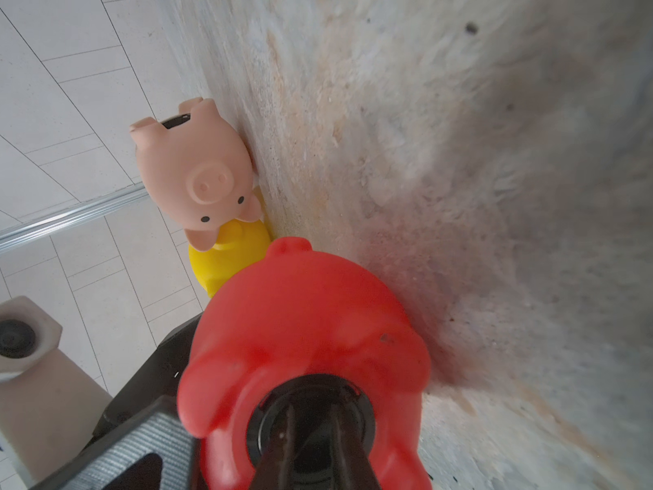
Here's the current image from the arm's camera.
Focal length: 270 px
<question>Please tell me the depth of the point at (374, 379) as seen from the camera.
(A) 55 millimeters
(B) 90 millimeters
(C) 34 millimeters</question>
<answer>(B)</answer>
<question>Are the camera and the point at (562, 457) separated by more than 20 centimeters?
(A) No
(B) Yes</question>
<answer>(A)</answer>
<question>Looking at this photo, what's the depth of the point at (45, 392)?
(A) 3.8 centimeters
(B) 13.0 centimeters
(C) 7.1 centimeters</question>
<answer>(B)</answer>
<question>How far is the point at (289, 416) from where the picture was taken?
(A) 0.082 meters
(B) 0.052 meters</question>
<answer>(A)</answer>
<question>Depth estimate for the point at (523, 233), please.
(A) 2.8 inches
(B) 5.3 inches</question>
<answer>(A)</answer>
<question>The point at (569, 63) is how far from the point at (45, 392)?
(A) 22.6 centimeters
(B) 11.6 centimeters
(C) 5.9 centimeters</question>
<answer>(A)</answer>
